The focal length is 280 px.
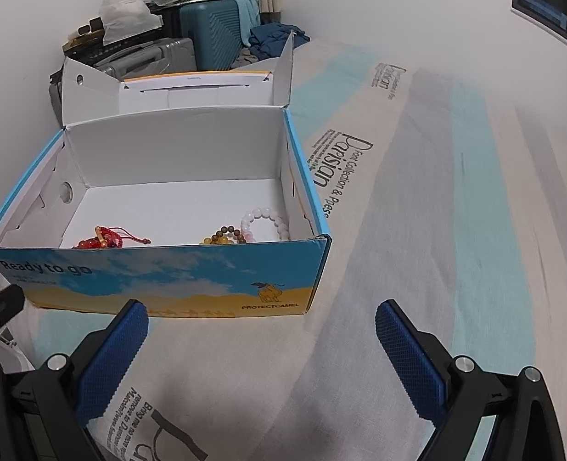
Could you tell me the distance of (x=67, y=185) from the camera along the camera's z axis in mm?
333

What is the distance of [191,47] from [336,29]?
621 mm

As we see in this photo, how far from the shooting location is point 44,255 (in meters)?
0.175

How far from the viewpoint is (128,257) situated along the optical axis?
0.188 meters

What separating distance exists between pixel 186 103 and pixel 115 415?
0.568 m

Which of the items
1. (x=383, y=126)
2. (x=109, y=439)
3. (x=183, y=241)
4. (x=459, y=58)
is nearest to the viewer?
(x=109, y=439)

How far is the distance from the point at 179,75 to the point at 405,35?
902 millimetres

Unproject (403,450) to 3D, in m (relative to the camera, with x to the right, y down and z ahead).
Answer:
(0.116, 0.205, 0.187)

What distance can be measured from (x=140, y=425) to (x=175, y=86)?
1.964 feet

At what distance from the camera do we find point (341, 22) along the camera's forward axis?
929 millimetres

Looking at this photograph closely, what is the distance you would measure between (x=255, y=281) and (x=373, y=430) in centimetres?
18.0

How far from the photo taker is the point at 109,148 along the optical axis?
35.1 centimetres

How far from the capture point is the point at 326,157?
0.491 metres

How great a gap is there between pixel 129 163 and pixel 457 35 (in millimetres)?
1181

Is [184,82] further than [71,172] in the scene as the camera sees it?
Yes

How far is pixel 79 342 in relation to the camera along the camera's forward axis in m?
0.235

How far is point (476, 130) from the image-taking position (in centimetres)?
64.6

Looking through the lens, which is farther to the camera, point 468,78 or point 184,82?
point 468,78

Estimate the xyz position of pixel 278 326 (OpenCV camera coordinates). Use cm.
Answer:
(-0.4, 9.7, 27.3)

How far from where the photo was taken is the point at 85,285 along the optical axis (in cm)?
21.2

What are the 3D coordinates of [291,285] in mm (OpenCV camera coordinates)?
(7, 48, 240)

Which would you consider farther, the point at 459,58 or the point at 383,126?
the point at 459,58

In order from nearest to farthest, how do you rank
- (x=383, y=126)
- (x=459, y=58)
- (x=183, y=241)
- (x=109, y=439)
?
1. (x=109, y=439)
2. (x=183, y=241)
3. (x=383, y=126)
4. (x=459, y=58)
